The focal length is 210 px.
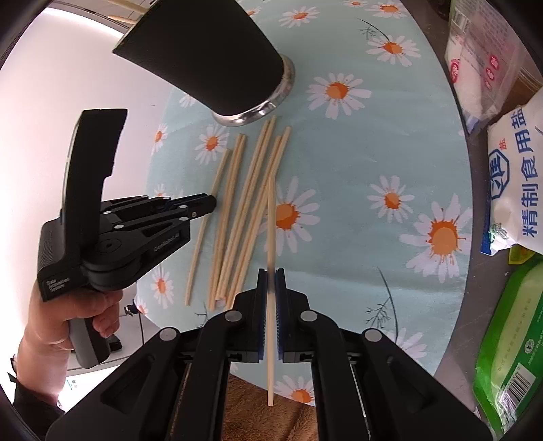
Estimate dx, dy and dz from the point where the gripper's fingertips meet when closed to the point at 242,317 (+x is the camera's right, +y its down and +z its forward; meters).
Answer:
(-0.012, 0.001, -0.052)

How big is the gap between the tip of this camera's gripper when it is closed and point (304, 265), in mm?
50

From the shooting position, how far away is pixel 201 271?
0.738 feet

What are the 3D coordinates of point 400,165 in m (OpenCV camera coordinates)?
(0.104, -0.047, 0.137)

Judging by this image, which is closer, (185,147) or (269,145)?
(269,145)

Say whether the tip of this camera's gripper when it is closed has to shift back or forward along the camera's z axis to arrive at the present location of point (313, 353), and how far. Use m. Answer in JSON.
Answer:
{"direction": "back", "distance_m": 0.065}

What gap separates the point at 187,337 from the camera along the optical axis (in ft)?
0.231

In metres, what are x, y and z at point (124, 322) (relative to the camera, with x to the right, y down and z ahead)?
(-0.899, 0.599, 0.952)

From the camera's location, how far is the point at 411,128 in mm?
131

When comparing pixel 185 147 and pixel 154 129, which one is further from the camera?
pixel 154 129

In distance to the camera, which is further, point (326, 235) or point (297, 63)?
point (297, 63)

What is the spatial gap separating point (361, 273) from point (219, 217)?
0.488 ft

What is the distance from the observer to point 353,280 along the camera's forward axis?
0.151 meters

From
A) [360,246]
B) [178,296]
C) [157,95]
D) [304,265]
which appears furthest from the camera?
[157,95]

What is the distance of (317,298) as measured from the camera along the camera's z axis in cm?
16.3

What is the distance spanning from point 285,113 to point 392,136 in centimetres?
10.7

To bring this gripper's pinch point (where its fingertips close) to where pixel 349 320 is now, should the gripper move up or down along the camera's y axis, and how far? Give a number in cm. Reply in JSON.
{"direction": "down", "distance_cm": 4.1}

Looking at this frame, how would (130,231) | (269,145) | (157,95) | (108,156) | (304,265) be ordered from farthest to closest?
(157,95) → (269,145) → (304,265) → (130,231) → (108,156)

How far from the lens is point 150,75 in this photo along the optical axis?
3.518ft

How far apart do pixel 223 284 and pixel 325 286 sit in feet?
0.339

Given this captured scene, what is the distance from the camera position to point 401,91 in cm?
13.3

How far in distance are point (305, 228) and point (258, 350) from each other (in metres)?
0.120

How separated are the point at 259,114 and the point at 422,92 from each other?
0.170 m

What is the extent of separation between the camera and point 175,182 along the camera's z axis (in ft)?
0.857

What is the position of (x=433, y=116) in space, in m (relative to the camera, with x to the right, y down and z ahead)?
(0.142, -0.094, 0.119)

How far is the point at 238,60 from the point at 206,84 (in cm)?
3.7

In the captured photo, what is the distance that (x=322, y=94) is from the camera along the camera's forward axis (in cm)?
17.0
